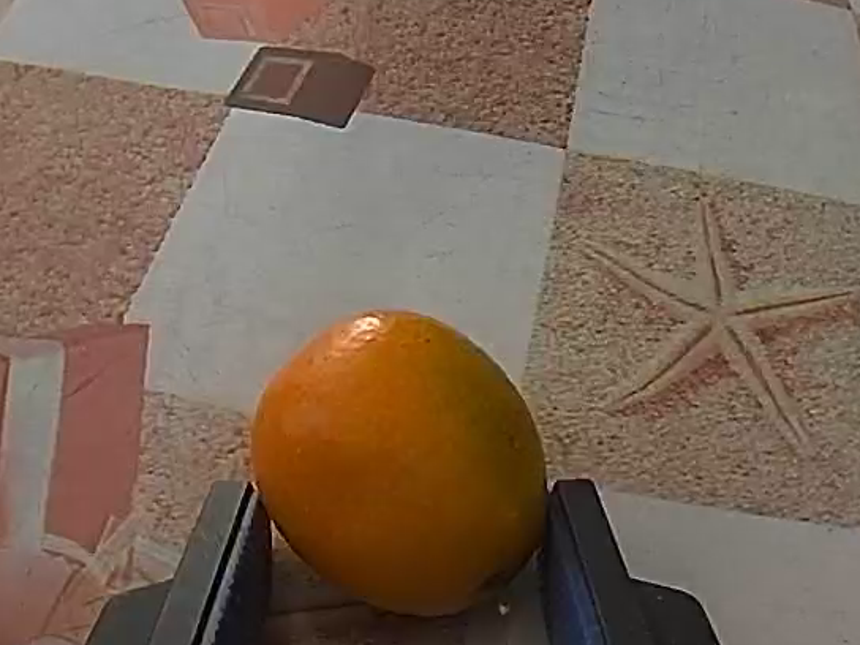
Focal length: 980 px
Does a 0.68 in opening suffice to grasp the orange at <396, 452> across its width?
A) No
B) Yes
A
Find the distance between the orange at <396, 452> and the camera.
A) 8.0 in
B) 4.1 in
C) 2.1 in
B
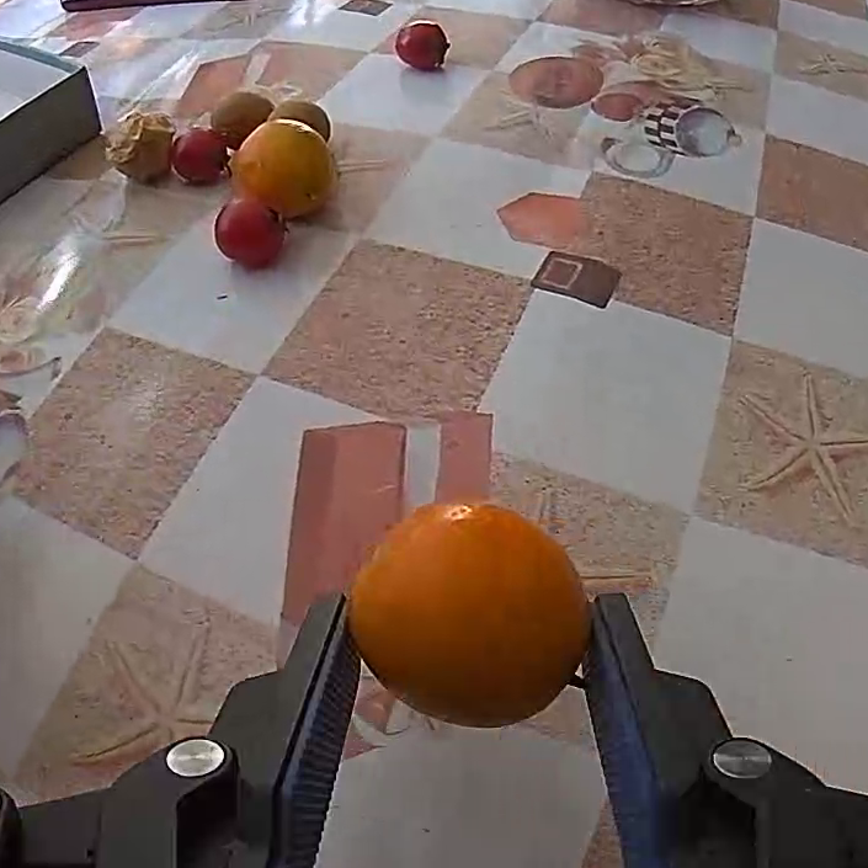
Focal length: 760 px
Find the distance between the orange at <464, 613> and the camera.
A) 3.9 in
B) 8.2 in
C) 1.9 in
A
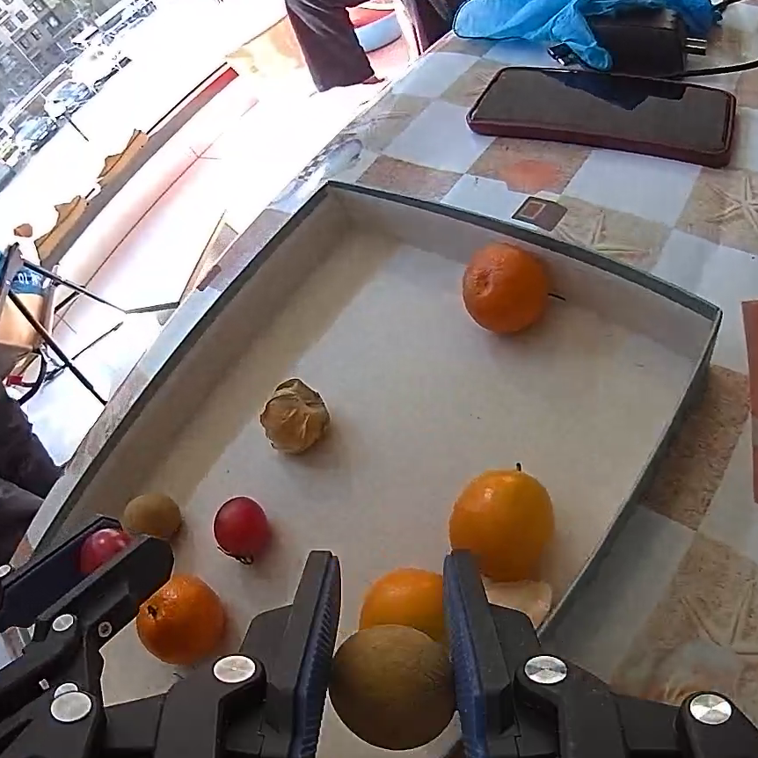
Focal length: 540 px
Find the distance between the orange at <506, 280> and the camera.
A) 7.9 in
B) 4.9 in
A
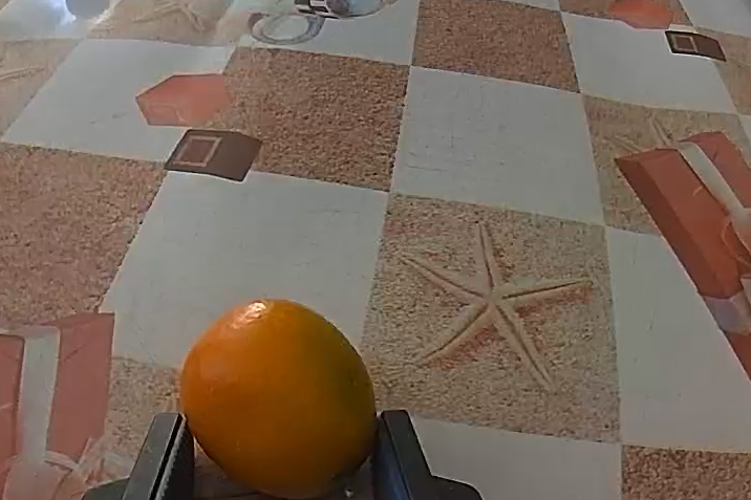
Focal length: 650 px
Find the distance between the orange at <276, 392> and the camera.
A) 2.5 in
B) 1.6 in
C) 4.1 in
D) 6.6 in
C
